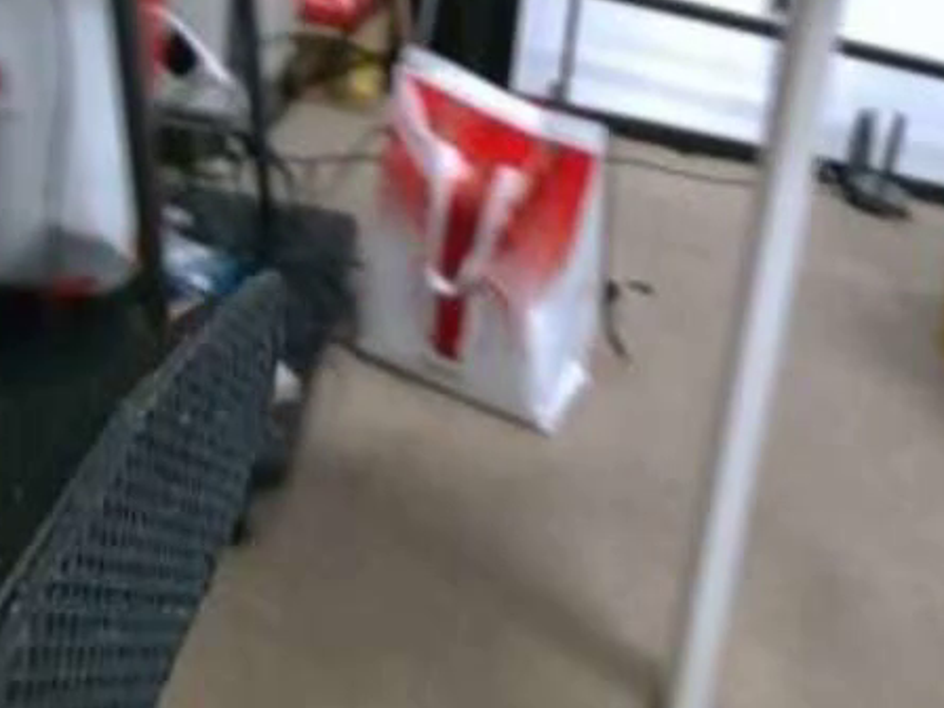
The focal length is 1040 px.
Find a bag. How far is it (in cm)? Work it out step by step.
Pixel: (485, 224)
Edge pixels: (372, 219), (602, 263)
Apparent size = √((602 - 372)² + (263 - 219)²) = 234 px
Actual size ≈ 31.0 cm
Depth = focal length · actual size / apparent size = 1040 · 31.0 / 234 = 137.8 cm
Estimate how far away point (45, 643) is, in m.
0.074
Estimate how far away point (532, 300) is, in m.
1.317
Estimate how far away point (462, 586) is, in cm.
103.9
